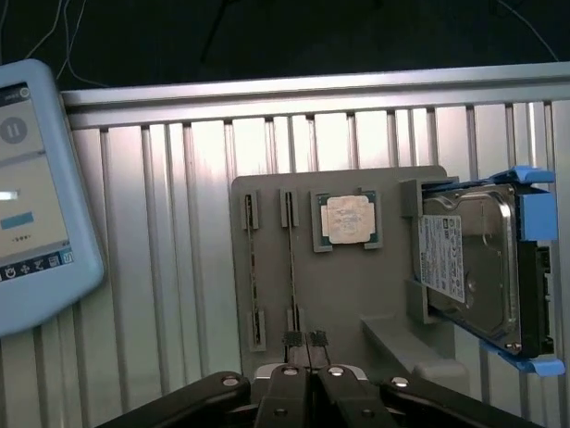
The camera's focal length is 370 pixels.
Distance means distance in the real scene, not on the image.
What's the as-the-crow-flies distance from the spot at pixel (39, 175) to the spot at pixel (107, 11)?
1130 mm
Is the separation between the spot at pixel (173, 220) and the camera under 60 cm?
yes
